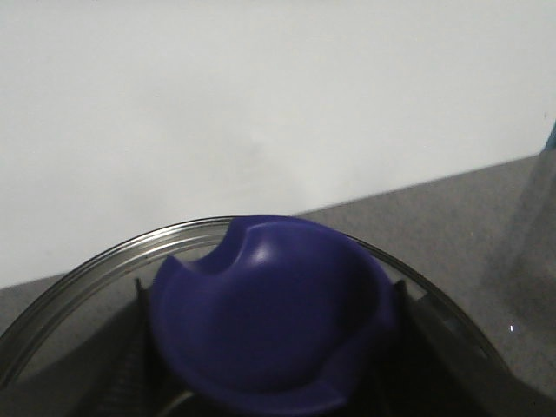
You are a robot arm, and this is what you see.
Operator: What's the range from the camera to the blue lid knob at 269,313? Round it.
Robot: In this image, the depth of the blue lid knob at 269,313 is roughly 11 cm.
Operator: What depth would a depth sensor at the camera report for the spot at pixel 519,81? Round it.
Robot: The distance between the lens and the spot at pixel 519,81 is 54 cm.
Operator: what is distance of the spot at pixel 410,95 to the camera
Round it.
Robot: From the lens, the spot at pixel 410,95 is about 48 cm away.
Operator: Distance from camera: which is greater, the spot at pixel 396,250 or the spot at pixel 474,169?
Robot: In this photo, of the spot at pixel 396,250 and the spot at pixel 474,169, the more distant one is the spot at pixel 474,169.
